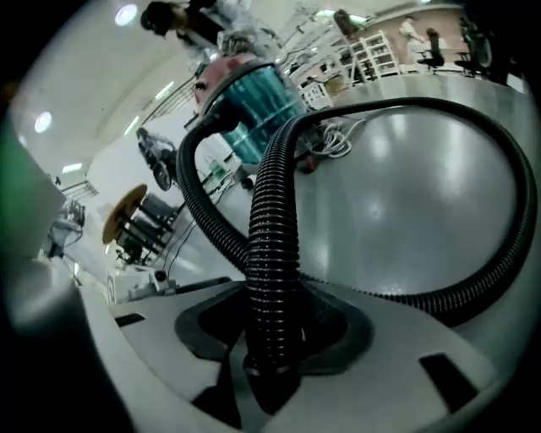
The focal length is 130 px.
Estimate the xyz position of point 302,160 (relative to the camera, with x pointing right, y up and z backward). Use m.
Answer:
(0.075, 0.161, -0.330)

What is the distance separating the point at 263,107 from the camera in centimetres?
29.5

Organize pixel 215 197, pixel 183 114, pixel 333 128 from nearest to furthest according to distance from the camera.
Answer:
pixel 333 128
pixel 215 197
pixel 183 114

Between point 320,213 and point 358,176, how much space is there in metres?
0.118

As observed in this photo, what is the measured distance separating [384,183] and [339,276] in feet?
0.596

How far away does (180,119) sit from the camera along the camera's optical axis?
103.04 inches

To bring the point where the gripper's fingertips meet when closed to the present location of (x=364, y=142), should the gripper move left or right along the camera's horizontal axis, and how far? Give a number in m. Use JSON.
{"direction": "right", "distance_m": 0.262}

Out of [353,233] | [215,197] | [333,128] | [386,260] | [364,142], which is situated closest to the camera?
[386,260]

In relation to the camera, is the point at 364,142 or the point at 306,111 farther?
the point at 306,111

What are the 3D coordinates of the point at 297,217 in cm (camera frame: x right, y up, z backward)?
(4.9, 0.2, -26.9)

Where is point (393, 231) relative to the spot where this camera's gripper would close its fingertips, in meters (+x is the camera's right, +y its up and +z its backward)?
(0.168, 0.036, -0.030)

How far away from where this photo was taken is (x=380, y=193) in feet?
0.593

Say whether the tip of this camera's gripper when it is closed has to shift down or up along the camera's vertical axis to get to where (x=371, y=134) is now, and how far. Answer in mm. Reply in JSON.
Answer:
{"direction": "up", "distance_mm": 305}

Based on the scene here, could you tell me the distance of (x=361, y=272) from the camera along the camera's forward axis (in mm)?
136

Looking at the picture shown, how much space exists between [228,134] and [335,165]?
14.34 inches

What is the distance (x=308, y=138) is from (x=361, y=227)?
37.4cm

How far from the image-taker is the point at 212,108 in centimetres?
26.2

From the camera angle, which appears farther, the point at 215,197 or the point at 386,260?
the point at 215,197

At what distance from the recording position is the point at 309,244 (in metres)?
0.212

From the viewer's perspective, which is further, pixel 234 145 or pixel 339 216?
pixel 234 145

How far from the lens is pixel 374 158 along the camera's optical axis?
234 millimetres

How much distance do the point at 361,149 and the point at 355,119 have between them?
27.5 cm

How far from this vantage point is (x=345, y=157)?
29.7 centimetres

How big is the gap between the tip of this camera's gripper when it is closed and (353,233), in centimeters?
14.6

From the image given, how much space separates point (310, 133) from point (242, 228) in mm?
404

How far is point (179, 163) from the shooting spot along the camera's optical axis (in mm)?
195

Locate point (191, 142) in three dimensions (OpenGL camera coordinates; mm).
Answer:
(-182, 166, -226)
